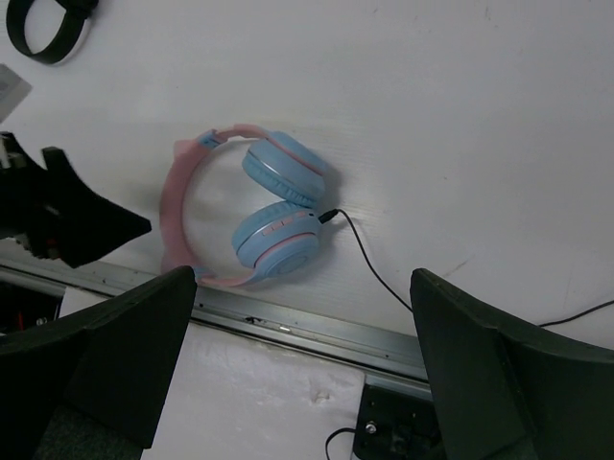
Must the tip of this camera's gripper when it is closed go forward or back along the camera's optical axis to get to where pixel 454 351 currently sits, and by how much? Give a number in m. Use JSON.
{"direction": "back", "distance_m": 0.046}

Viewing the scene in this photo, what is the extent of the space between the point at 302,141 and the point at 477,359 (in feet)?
1.199

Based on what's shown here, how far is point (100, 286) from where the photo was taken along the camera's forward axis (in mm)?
490

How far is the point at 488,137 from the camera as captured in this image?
36.9 centimetres

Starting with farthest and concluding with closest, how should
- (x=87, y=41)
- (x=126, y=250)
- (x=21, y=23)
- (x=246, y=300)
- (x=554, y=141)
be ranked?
(x=21, y=23), (x=87, y=41), (x=126, y=250), (x=246, y=300), (x=554, y=141)

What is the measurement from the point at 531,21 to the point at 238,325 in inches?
17.37

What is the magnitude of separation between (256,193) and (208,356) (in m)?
0.195

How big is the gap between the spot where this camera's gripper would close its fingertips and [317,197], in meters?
0.227

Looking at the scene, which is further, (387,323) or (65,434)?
(387,323)

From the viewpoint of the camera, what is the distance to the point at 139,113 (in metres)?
0.498

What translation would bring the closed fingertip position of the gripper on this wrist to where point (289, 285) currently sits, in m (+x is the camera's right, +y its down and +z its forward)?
(-0.023, 0.044, 0.264)

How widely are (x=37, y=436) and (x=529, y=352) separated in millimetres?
92

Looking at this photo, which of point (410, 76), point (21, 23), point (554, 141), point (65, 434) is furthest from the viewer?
point (21, 23)

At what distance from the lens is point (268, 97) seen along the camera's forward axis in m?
0.444

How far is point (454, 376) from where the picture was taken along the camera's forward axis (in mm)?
103

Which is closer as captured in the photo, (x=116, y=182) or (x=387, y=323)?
(x=387, y=323)

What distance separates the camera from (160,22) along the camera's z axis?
19.82 inches

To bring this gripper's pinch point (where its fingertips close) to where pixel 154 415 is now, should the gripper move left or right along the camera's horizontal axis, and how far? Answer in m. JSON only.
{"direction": "left", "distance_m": 0.043}

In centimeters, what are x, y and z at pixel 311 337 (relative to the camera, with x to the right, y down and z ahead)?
(-0.4, 11.8, 40.2)

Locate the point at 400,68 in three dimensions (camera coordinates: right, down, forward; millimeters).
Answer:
(91, -170, 402)

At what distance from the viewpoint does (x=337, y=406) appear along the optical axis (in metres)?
0.380

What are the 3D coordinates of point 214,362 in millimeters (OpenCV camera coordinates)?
(-115, 154, 426)

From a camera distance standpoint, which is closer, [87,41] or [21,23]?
[87,41]

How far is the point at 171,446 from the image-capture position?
432mm

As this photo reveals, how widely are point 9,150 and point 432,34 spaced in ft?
1.324

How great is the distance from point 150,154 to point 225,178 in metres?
0.119

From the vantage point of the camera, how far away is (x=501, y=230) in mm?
358
